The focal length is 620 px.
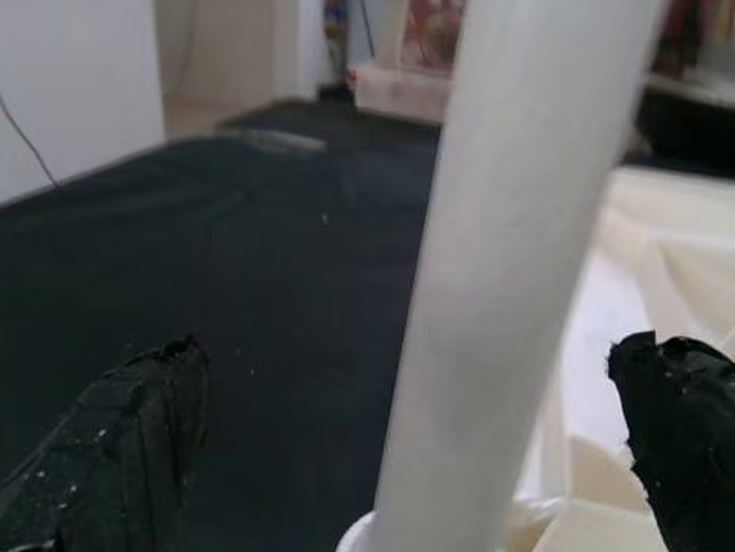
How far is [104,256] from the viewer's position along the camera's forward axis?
424 millimetres

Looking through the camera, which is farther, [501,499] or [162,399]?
[501,499]

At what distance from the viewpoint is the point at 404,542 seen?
0.160 m

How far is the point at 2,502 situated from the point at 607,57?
116mm

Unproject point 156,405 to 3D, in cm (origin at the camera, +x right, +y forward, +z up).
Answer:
(-2.7, 8.0, -1.7)

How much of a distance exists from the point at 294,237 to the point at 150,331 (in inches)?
6.10

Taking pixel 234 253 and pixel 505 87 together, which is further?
pixel 234 253

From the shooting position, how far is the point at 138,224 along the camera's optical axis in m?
0.476

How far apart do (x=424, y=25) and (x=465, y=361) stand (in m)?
1.045

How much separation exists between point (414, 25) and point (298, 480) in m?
0.981

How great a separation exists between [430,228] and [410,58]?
40.93 inches

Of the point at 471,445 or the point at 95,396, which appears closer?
the point at 95,396

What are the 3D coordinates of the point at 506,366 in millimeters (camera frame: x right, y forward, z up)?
(30, 136, -20)

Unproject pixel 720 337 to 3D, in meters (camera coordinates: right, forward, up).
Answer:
(0.208, 0.368, -0.036)

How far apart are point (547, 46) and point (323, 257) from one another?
341mm

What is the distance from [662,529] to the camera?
8.9 cm

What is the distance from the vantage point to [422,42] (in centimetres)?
108.9

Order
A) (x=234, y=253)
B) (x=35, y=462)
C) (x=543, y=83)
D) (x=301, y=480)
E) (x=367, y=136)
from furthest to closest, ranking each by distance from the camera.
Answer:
(x=367, y=136) > (x=234, y=253) > (x=301, y=480) > (x=543, y=83) > (x=35, y=462)

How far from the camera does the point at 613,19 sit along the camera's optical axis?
11.2cm

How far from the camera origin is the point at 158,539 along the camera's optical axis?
0.261 ft

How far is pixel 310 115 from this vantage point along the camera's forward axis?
83.1 cm

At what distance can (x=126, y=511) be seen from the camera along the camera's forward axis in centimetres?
7.1

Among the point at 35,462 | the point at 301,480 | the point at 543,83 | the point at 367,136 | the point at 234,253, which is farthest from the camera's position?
the point at 367,136
